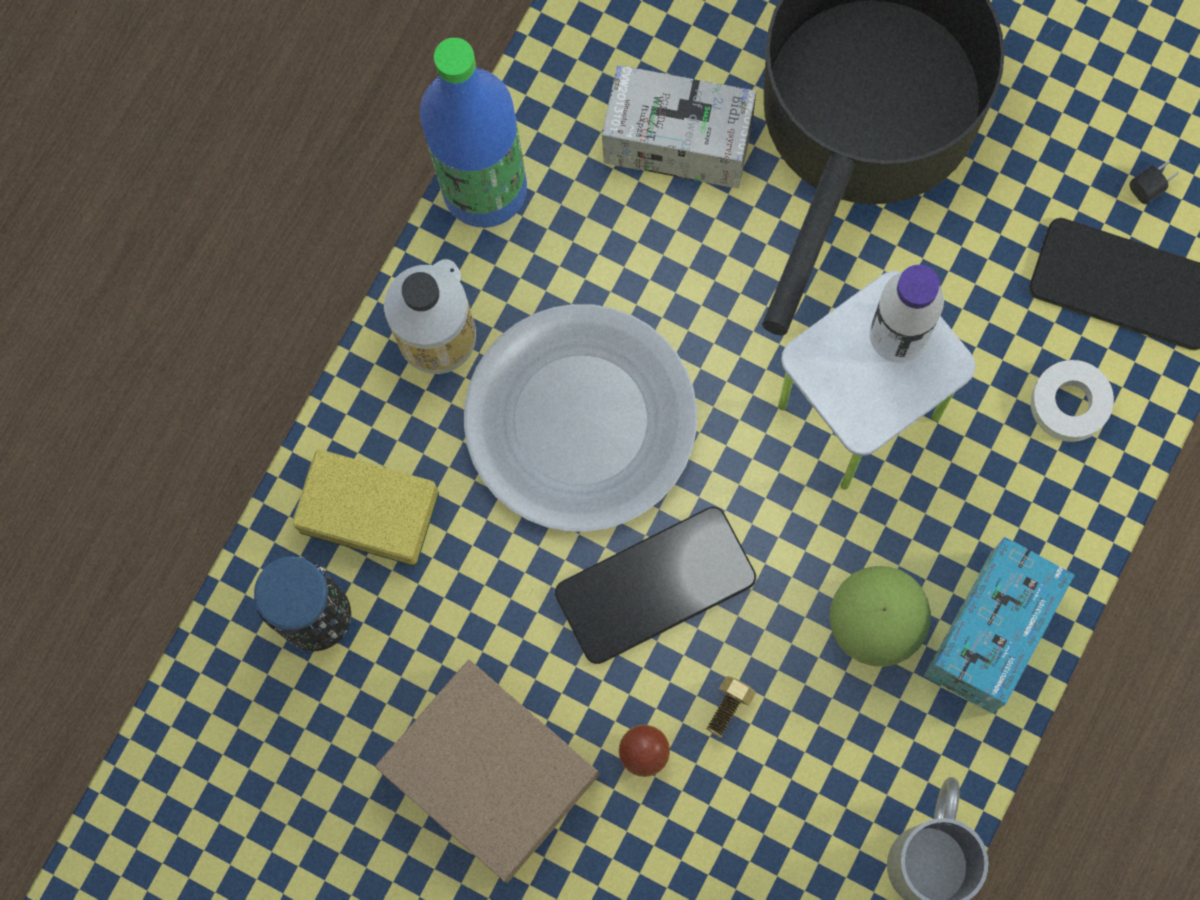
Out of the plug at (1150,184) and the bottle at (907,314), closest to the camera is the bottle.
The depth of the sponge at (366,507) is 1.87m.
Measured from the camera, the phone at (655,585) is 1.88m away.
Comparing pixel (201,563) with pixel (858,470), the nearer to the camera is pixel (858,470).
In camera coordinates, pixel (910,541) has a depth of 1.89m.
